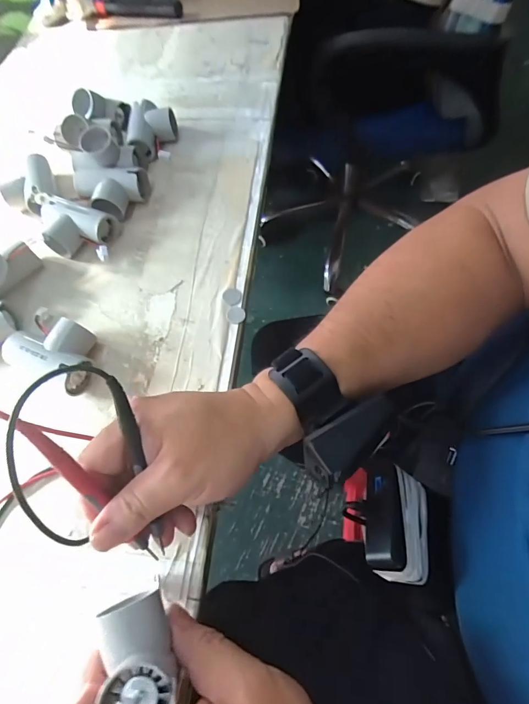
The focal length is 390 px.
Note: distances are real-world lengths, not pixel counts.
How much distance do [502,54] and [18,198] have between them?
2.645 ft

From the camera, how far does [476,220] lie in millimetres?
282

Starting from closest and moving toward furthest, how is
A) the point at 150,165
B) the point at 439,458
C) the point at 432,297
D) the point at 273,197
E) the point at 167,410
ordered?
the point at 167,410
the point at 432,297
the point at 439,458
the point at 150,165
the point at 273,197

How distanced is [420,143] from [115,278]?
2.590 ft

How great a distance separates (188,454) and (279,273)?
3.718ft

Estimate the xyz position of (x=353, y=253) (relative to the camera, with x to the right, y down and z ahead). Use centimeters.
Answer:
(30.5, -33.7, 135.0)

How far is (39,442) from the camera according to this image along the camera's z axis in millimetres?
210

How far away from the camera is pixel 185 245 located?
412 millimetres

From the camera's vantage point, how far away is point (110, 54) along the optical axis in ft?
2.053

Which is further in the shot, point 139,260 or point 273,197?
point 273,197

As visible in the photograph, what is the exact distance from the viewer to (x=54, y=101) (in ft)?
2.068

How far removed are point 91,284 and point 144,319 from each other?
0.256ft

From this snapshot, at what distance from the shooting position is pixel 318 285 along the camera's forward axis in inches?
49.38

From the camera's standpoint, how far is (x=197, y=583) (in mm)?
274

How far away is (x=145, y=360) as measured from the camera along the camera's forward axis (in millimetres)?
357

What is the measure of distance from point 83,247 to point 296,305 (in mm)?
894

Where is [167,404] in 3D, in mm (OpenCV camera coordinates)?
(-59, 32, 239)

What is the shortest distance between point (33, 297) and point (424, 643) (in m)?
0.470

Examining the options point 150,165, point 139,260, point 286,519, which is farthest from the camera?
point 286,519

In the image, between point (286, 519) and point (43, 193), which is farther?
point (286, 519)

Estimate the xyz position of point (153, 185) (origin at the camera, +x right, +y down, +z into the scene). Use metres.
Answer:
(-0.130, -0.194, 0.460)

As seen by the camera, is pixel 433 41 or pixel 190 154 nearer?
pixel 190 154

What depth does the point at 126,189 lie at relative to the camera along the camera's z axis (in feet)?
1.402
